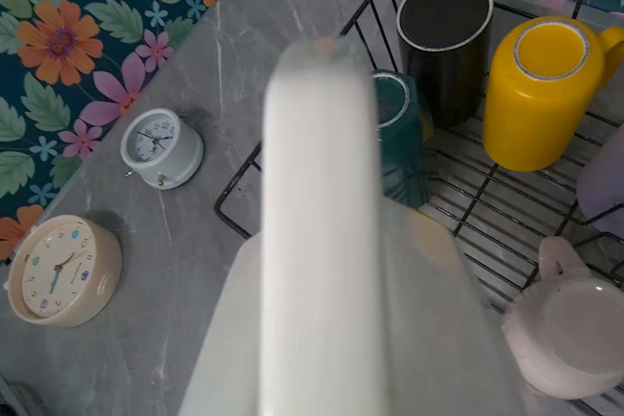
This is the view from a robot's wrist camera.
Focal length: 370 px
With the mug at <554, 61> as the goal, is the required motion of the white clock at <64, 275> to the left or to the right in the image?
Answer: right
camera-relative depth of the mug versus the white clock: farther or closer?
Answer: closer
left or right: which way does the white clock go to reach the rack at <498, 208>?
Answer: right
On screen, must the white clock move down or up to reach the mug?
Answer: up
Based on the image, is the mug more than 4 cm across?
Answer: yes
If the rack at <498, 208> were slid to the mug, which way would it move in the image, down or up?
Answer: up
